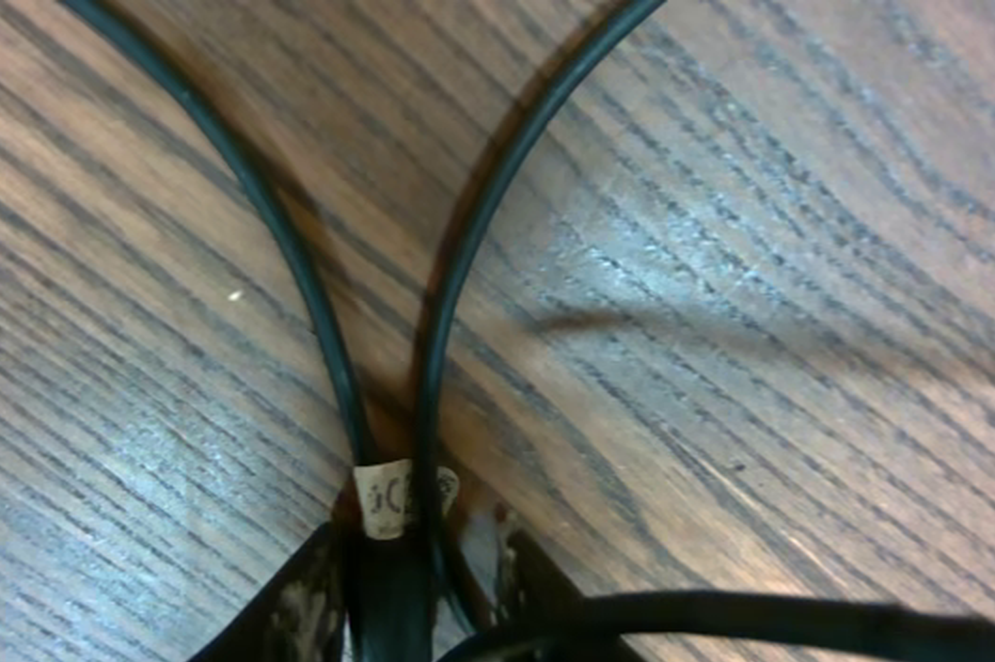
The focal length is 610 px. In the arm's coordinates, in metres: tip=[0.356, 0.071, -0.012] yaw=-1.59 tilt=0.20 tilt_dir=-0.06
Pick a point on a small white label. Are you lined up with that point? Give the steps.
Small white label: at (382, 480)
Spot straight below the gripper: (422, 556)
Offset right in the image ≈ -0.005 m
Offset up in the image ≈ 0.015 m
Image right, in the arm's axes = (cos(yaw), sin(yaw)) = (cos(-1.59), sin(-1.59)) = (-0.019, -1.000)
Image up, in the arm's axes = (-sin(yaw), cos(yaw)) = (1.000, -0.019)
Move = offset right × image right + offset up × image up = -0.005 × (-0.019, -1.000) + 0.015 × (1.000, -0.019) = (0.015, 0.005) m
New position = tip + move = (0.356, 0.071) + (0.015, 0.005) = (0.371, 0.076) m
Length of the move = √(0.015² + 0.005²) = 0.016 m
Lined up (within 0.02 m)? 0.016 < 0.02, so yes
